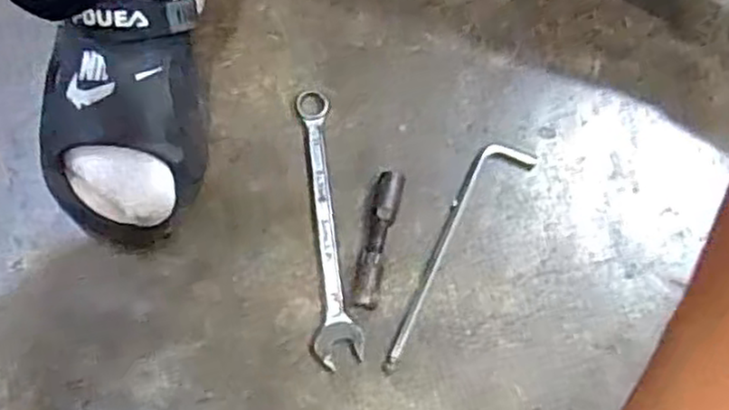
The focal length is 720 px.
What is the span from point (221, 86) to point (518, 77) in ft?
0.792

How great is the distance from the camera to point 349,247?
53.1cm

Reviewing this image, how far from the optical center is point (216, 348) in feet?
1.664

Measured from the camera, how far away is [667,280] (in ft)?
1.769

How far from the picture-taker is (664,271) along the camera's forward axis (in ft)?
1.780

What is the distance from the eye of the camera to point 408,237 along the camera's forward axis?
53.8cm

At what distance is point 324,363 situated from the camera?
50.2 centimetres

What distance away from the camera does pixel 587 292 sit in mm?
533

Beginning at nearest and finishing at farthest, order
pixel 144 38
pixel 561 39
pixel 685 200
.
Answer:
pixel 144 38 < pixel 685 200 < pixel 561 39

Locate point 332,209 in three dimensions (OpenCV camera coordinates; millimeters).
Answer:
(-24, 4, 539)

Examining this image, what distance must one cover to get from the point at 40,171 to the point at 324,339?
25.0 cm

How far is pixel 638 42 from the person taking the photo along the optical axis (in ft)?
1.992

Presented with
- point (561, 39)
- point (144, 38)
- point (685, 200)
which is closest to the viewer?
point (144, 38)

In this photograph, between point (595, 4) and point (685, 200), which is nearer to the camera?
point (685, 200)

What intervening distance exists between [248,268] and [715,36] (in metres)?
0.441

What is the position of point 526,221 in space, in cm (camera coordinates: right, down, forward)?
(12.3, 1.3, 54.8)

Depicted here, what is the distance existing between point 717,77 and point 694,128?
2.38 inches

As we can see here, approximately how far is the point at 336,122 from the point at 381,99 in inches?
1.67

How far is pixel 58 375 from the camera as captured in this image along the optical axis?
0.499 metres

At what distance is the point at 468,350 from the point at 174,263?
8.73 inches

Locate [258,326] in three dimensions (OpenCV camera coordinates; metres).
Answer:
(-0.076, 0.086, 0.513)

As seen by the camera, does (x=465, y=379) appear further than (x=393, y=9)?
No
